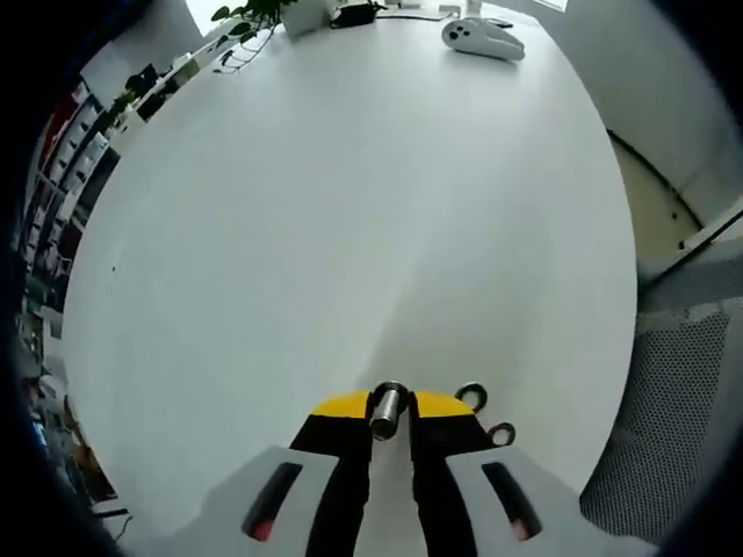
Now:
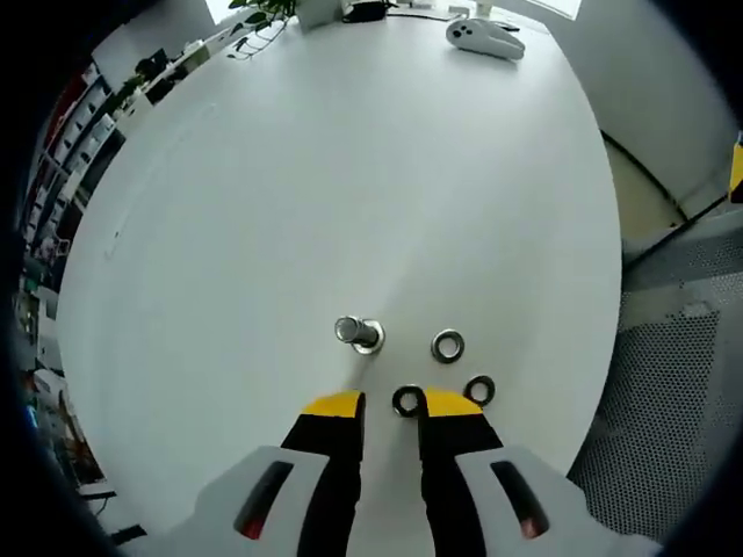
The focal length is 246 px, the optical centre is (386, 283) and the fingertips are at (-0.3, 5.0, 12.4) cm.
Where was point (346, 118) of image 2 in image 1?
[342, 132]
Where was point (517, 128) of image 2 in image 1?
[522, 136]
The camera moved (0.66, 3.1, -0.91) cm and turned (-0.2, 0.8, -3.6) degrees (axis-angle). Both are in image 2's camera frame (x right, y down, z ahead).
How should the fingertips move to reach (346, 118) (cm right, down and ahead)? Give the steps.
In image 1: (342, 132)
Lens distortion: too large to triangulate
Depth ≈ 19.6 cm
Right of the camera ≈ -3.9 cm
Down from the camera ≈ -15.9 cm
Offset = (right, down, depth) − fingertips = (-3.9, -15.9, 19.6) − (-0.3, 5.0, 12.4) = (-3.6, -20.9, 7.2) cm
Between the fingers? no
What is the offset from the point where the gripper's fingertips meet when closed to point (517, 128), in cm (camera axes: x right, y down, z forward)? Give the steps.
In image 1: (522, 136)
Lens distortion: too large to triangulate
Depth ≈ 18.6 cm
Right of the camera ≈ 13.2 cm
Down from the camera ≈ -15.8 cm
Offset = (right, down, depth) − fingertips = (13.2, -15.8, 18.6) − (-0.3, 5.0, 12.4) = (13.5, -20.8, 6.2) cm
Between the fingers? no
